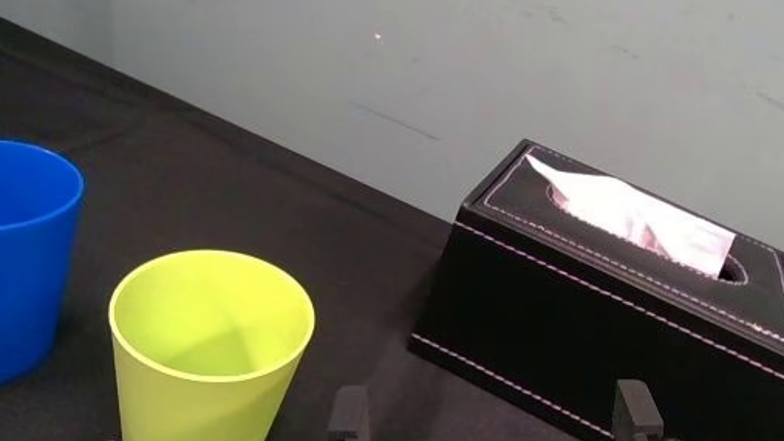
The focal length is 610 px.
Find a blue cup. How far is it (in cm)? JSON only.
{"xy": [16, 189], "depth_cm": 24.9}
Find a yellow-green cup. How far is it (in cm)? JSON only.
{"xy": [211, 327], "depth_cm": 23.1}
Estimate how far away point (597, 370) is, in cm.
29.7
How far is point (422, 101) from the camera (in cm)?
71.9
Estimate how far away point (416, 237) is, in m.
0.435
